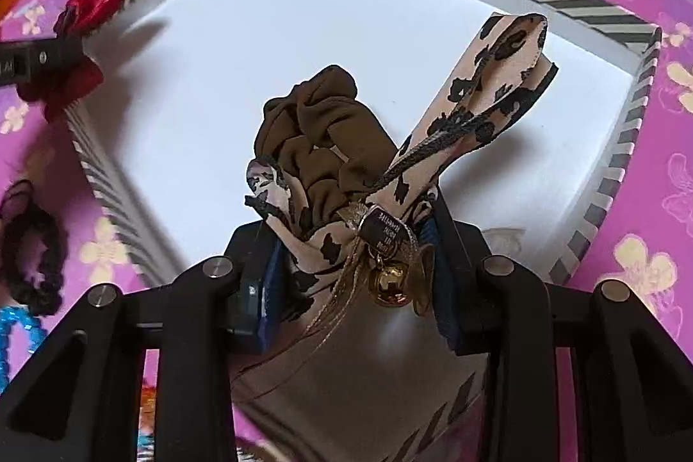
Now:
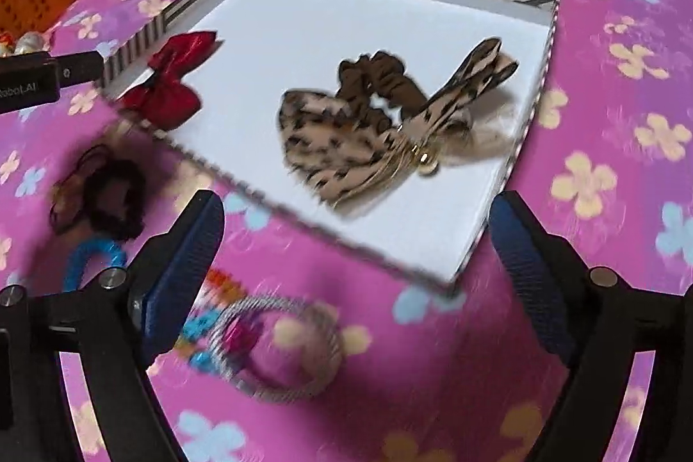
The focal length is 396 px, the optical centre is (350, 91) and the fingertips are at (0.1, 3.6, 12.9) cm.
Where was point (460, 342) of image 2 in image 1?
out of view
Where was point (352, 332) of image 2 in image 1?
out of view
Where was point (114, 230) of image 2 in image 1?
[30, 302]
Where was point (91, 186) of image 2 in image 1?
[11, 236]
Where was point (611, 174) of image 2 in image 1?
[670, 266]
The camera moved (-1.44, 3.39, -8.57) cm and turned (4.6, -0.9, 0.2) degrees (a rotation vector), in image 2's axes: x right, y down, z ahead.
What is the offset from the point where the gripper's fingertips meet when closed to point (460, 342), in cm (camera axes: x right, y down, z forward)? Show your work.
Same point in image 1: out of view, so can't triangulate
Estimated depth ≈ 15.1 cm
Right of the camera ≈ 5.1 cm
Down from the camera ≈ 11.6 cm
From the fingertips = (right, down, depth) − fingertips = (5.1, 11.6, 15.1) − (0.1, 3.6, 12.9) = (5.0, 8.0, 2.2) cm
Between the fingers? no
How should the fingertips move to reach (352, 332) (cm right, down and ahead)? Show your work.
Same point in image 1: out of view, so can't triangulate
Estimated depth ≈ 16.4 cm
Right of the camera ≈ 0.1 cm
Down from the camera ≈ 11.5 cm
From the fingertips = (right, down, depth) − fingertips = (0.1, 11.5, 16.4) − (0.1, 3.6, 12.9) = (0.0, 7.9, 3.5) cm
Between the fingers? no
